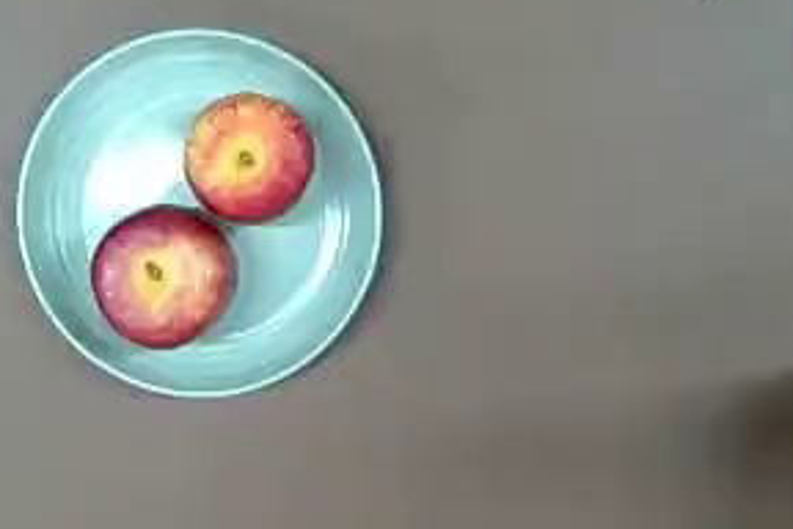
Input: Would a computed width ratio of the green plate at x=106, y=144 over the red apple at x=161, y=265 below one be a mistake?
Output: yes
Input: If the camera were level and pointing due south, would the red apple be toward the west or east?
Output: east
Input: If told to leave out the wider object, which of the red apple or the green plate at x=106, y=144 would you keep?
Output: the red apple
